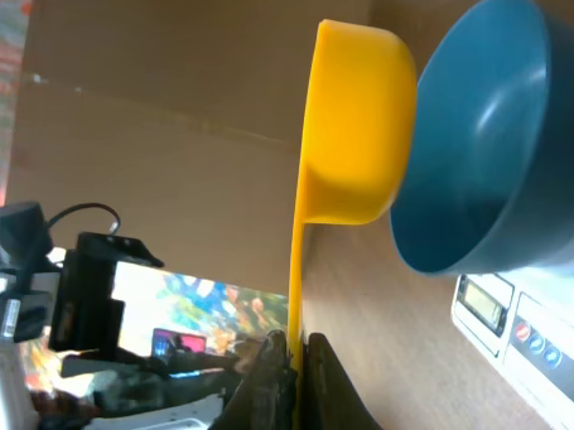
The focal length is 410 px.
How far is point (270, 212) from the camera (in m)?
1.082
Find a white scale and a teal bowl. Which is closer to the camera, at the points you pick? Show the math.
White scale: pixel (554, 317), depth ≈ 24.3 cm
Teal bowl: pixel (515, 153), depth ≈ 28.6 cm
Compare the depths: 24.3 < 28.6
Closer: white scale
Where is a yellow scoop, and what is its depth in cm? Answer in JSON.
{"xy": [361, 95], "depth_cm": 12.2}
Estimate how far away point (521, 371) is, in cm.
26.5
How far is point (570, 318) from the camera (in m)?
0.231
